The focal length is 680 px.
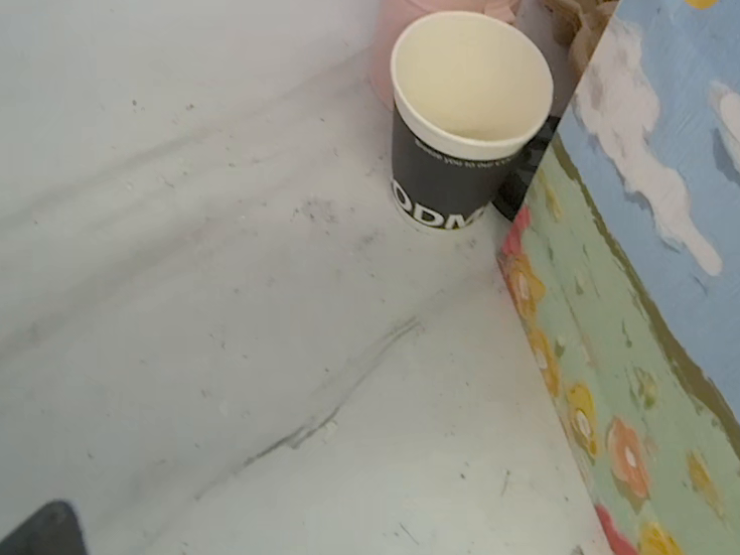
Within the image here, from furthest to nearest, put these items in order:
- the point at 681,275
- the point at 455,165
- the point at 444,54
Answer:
the point at 444,54, the point at 455,165, the point at 681,275

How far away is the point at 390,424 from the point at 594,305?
0.127m

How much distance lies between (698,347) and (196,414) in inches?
9.75

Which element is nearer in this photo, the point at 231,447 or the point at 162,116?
the point at 231,447

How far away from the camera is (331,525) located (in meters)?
0.358

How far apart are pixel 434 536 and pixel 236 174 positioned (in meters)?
0.228

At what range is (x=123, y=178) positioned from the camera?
16.89 inches

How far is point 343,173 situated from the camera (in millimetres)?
443

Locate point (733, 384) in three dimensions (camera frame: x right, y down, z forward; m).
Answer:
(0.126, 0.033, 0.232)

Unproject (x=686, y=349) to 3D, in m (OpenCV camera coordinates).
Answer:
(0.120, 0.024, 0.254)

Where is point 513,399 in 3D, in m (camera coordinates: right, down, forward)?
(0.082, 0.061, 0.389)

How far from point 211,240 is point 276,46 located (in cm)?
15.2

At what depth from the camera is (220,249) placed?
1.358 feet

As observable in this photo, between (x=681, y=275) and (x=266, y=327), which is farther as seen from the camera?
(x=266, y=327)

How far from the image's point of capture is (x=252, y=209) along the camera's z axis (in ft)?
1.401

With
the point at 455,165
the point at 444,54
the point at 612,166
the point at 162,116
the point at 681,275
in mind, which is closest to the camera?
the point at 681,275

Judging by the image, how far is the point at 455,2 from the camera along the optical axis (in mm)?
363

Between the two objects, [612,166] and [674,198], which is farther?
[612,166]

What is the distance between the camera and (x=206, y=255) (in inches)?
16.21

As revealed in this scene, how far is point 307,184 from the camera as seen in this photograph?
1.436 ft

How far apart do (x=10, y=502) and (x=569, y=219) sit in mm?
290

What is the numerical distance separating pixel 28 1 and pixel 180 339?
27.0 cm

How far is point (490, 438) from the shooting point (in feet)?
1.248
